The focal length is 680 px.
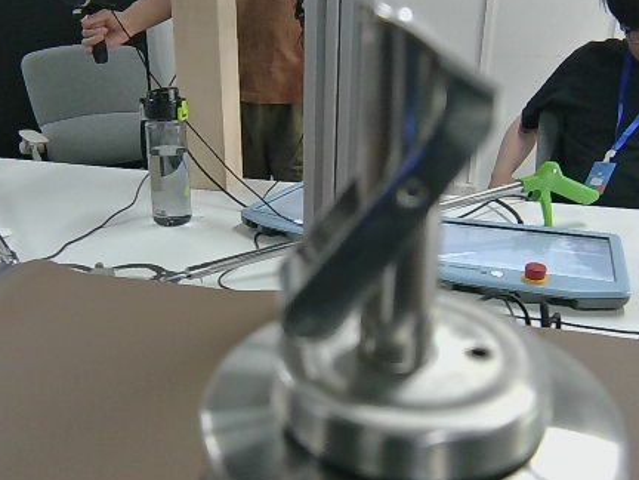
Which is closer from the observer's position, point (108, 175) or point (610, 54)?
point (108, 175)

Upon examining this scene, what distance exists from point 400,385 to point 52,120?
97.81 inches

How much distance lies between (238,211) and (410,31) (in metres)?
1.14

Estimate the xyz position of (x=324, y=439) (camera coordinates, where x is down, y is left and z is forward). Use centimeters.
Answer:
(4.6, -0.1, 15.6)

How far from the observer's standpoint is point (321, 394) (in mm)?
157

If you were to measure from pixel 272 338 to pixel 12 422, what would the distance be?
0.42 meters

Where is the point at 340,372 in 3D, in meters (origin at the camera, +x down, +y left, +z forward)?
(0.031, -0.005, 0.160)

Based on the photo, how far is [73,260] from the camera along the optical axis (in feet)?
3.47

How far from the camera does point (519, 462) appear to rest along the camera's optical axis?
0.16 metres

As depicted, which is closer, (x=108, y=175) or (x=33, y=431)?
(x=33, y=431)

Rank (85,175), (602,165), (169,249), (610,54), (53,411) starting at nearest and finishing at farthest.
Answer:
(53,411) → (169,249) → (85,175) → (602,165) → (610,54)

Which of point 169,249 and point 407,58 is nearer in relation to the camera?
point 407,58

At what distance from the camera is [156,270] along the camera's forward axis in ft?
3.30

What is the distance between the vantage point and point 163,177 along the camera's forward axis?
3.830ft

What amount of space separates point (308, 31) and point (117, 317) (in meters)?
0.34

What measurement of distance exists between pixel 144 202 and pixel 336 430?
1204 mm

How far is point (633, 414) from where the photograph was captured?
1.821 feet

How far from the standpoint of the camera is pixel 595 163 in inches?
63.75

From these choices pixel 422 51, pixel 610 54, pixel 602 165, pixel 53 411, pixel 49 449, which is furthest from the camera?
pixel 610 54

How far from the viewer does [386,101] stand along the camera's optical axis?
14.5 cm

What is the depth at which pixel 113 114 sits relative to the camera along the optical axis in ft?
8.04

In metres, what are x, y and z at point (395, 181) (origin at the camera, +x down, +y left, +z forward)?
(-0.012, -0.016, 0.146)

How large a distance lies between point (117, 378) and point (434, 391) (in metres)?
0.49
